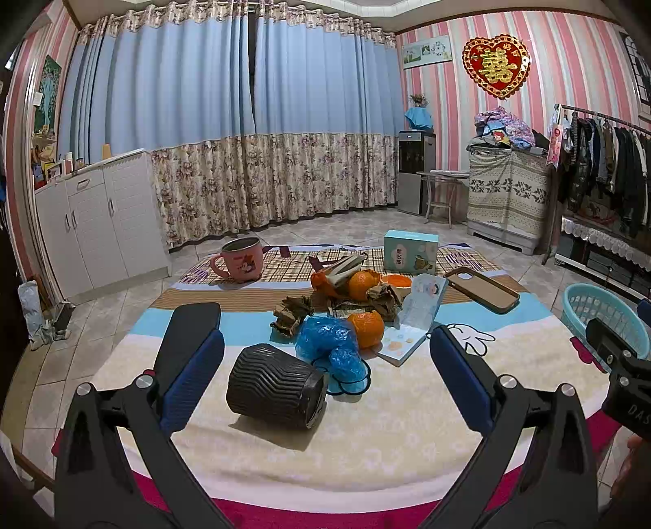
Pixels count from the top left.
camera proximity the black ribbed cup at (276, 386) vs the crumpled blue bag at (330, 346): The black ribbed cup
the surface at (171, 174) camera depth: 1.9 metres
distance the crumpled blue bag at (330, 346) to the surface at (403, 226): 2.4 metres
